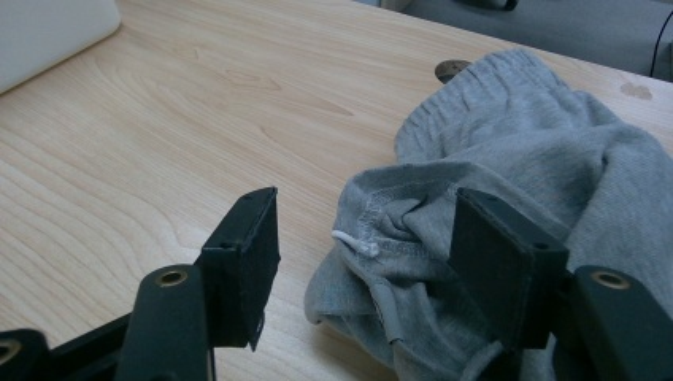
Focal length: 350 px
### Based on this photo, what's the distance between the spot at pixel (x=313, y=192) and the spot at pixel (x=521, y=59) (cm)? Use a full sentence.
Going straight from the spot at pixel (x=313, y=192) to the spot at pixel (x=521, y=59) covers 15.0 cm.

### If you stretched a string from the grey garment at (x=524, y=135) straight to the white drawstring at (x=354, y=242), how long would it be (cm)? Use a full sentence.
As the crow flies, the grey garment at (x=524, y=135) to the white drawstring at (x=354, y=242) is 8.2 cm.

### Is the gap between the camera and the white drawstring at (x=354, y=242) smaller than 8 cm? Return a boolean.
False

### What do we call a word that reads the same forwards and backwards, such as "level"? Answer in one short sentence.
A word that reads the same in both directions is called a palindrome.

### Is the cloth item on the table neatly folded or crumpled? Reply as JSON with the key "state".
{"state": "crumpled"}

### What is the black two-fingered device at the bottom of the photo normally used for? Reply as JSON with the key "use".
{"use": "gripping and picking up objects"}

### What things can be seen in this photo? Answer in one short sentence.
A grey garment lies on a light wooden table, with black gripper fingers in front and part of a white object in the top left corner.

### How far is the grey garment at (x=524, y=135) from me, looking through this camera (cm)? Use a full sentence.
The grey garment at (x=524, y=135) lies at roughly 14.0 cm from the camera.

